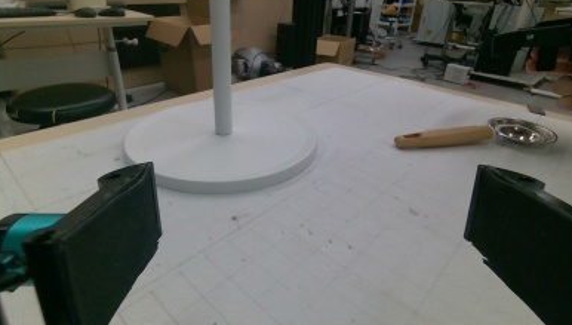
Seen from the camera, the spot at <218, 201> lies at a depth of 26.7 centimetres.
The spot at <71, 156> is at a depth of 32.0 centimetres.
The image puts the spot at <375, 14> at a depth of 380.4 centimetres.
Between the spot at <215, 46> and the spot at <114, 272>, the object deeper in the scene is the spot at <215, 46>.
